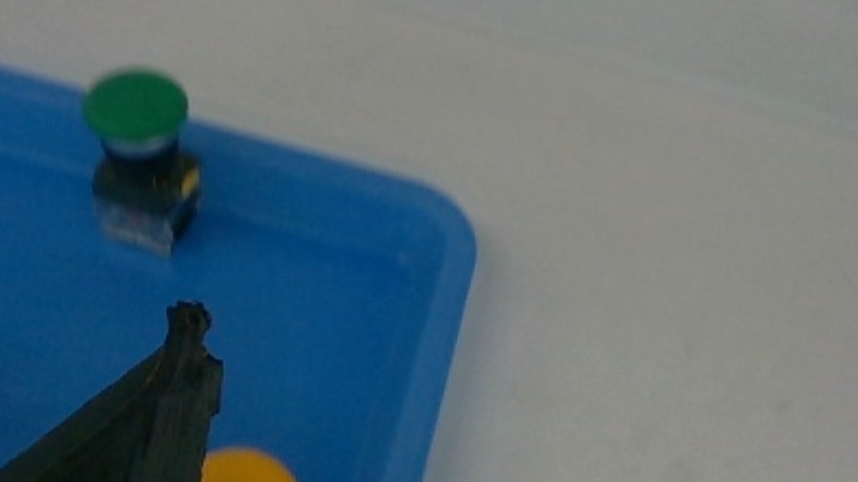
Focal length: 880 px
To grasp the green button at <134, 101>, what opening width is needed, in cm?
I'd say 3.7 cm.
How far is the green button at <134, 101> from me, looking through this camera, in cm?
Estimated at 32.9 cm.
